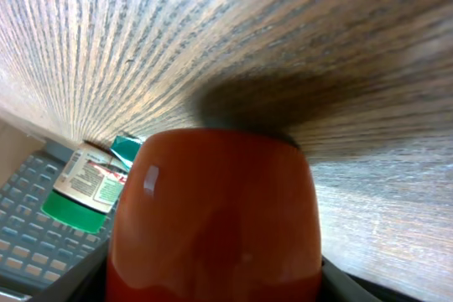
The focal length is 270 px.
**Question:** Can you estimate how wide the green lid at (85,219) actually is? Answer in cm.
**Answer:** 2.3 cm

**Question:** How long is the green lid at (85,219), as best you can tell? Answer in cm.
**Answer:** 6.2 cm

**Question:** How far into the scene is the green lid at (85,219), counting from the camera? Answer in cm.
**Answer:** 28.1 cm

